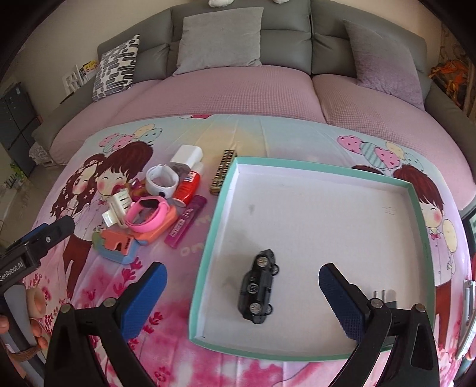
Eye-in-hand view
How wide is the black toy car, so I know how far to open the claw?
A: 5 centimeters
B: 11 centimeters
C: 21 centimeters
D: 3 centimeters
Answer: D
which one closer to camera, the purple pen case or the black toy car?
A: the black toy car
B: the purple pen case
Answer: A
